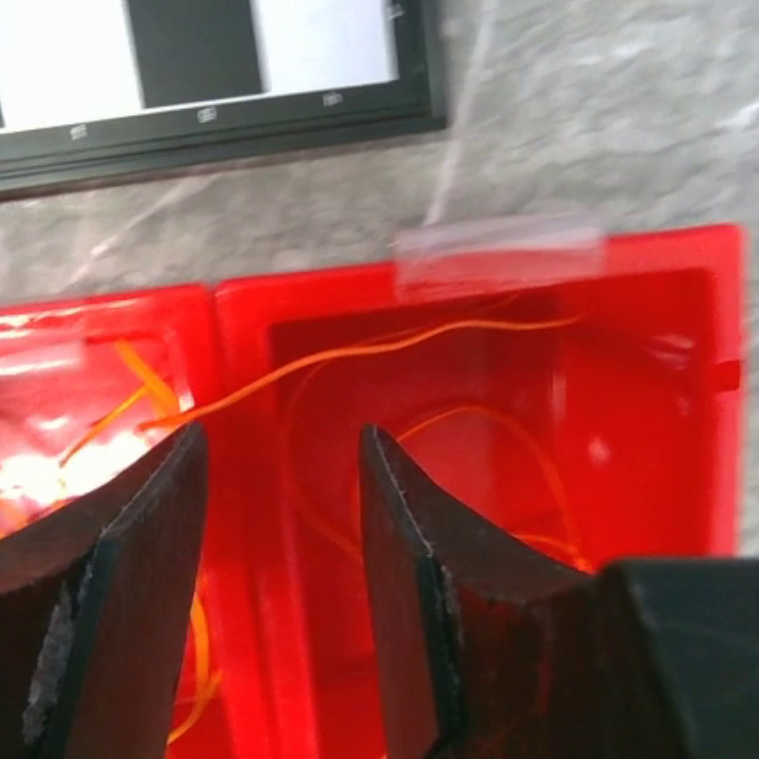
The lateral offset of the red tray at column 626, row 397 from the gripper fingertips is 96 mm to the right.
